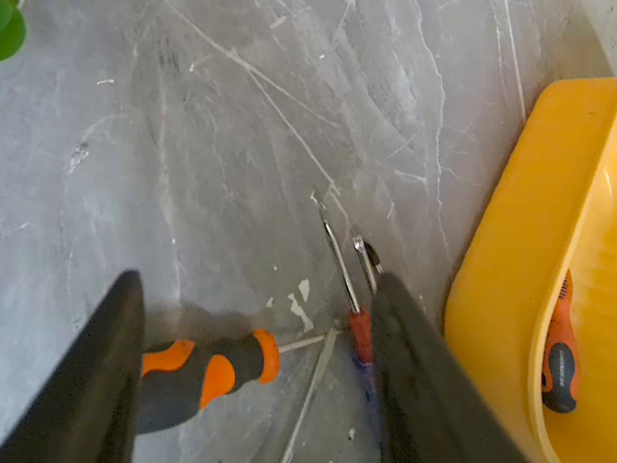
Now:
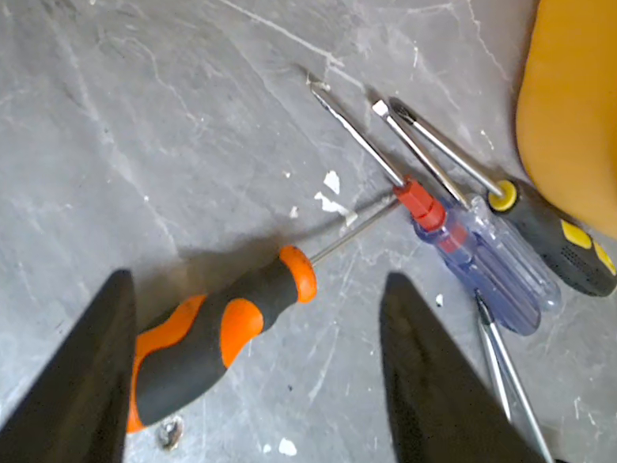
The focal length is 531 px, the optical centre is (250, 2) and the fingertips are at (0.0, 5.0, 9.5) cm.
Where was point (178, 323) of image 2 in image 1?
[175, 355]
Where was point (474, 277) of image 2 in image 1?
[382, 425]
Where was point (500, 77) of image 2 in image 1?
[445, 256]
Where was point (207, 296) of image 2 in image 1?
[196, 344]
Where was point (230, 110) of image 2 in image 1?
[253, 195]
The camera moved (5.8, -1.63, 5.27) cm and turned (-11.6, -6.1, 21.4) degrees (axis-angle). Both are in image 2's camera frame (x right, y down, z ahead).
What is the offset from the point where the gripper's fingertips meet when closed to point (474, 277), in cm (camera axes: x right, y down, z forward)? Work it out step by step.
In image 1: (382, 425)
Lens distortion: small, but non-square pixels can throw off triangulation
Depth: about 24.1 cm
Right of the camera: about 10.2 cm
Down from the camera: about 11.7 cm
Offset = (right, down, depth) - fingertips = (10.2, 11.7, 24.1) - (0.0, 5.0, 9.5) = (10.2, 6.7, 14.6) cm
Is that point where the fingertips would close? no
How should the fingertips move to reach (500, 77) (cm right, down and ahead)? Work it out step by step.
In image 1: (445, 256)
Lens distortion: small, but non-square pixels can throw off triangulation
Depth: about 28.1 cm
Right of the camera: about 13.2 cm
Down from the camera: about 3.8 cm
Offset = (right, down, depth) - fingertips = (13.2, 3.8, 28.1) - (0.0, 5.0, 9.5) = (13.2, -1.2, 18.6) cm
Is that point where the fingertips would close? no
